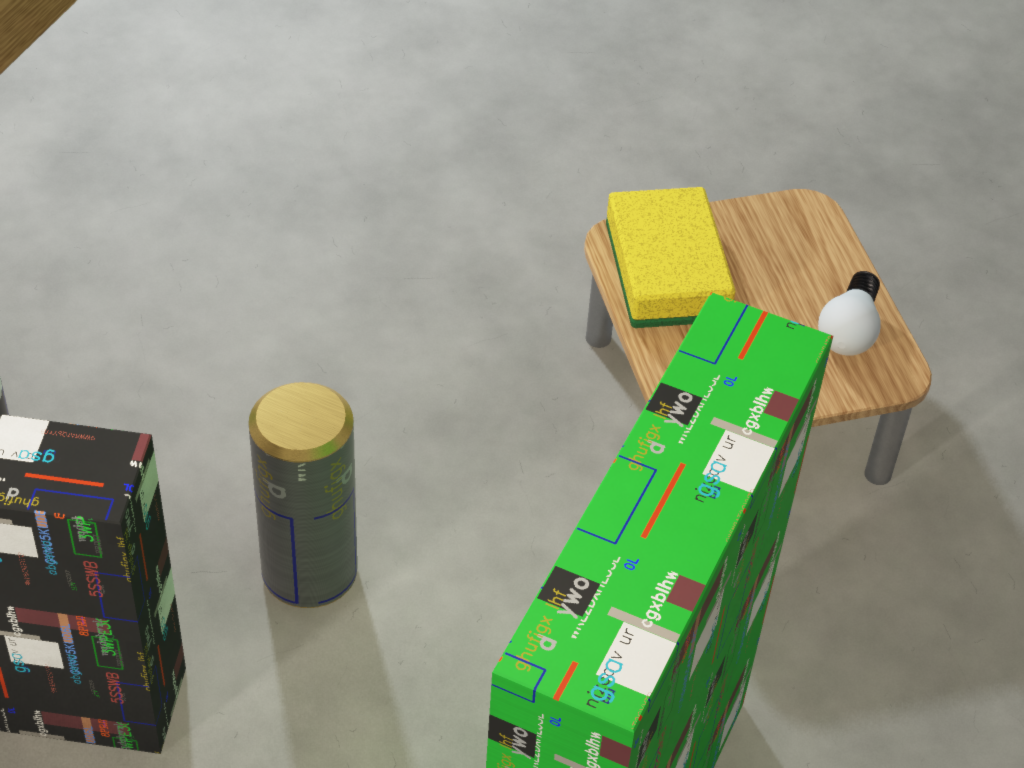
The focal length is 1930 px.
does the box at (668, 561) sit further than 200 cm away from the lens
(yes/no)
No
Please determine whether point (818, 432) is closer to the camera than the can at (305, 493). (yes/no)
No
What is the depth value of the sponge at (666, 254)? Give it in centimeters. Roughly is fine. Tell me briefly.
Close to 110 cm.
